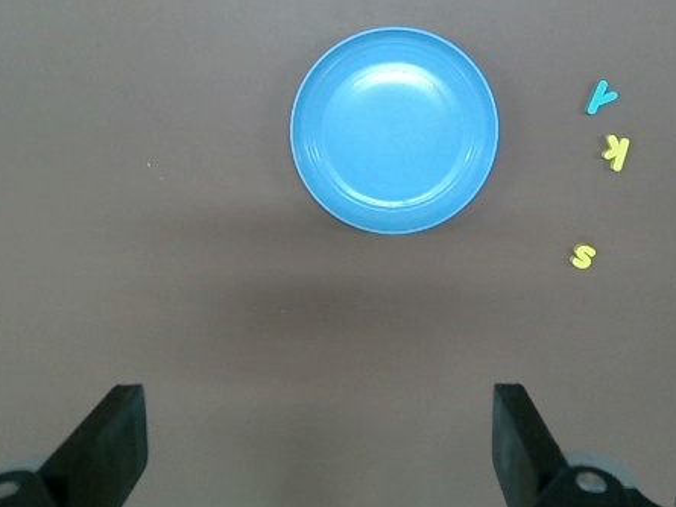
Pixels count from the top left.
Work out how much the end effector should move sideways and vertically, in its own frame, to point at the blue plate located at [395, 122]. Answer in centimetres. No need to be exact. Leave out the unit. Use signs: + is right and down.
5, -8

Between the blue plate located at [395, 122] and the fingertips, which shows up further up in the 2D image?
the blue plate located at [395, 122]

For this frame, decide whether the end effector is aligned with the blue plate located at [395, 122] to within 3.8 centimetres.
no

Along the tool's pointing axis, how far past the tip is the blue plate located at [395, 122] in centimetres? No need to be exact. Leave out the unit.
42

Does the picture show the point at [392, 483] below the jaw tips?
yes

